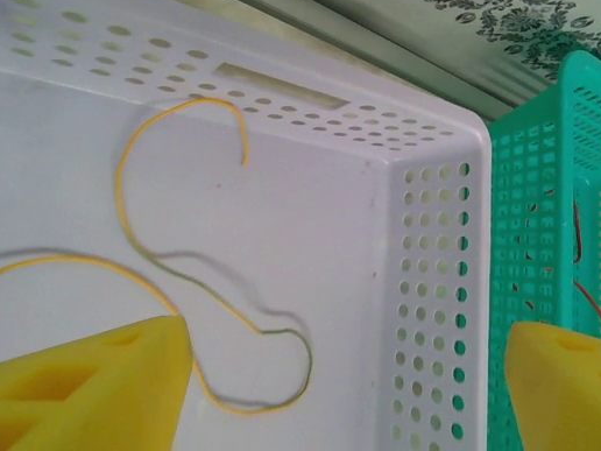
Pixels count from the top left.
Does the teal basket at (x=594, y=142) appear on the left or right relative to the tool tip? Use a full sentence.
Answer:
In the photo, the teal basket at (x=594, y=142) is found to the right of the gripper.
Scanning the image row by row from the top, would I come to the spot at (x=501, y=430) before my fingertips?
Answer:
No.
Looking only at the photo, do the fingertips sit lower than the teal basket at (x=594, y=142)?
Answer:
Yes.
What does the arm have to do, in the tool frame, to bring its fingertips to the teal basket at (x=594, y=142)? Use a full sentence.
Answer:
In the gripper's frame, the offset from the fingertips to the teal basket at (x=594, y=142) is 0.223 metres right, 0.083 metres down and 0.316 metres forward.
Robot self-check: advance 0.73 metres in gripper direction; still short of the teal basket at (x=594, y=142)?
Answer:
no
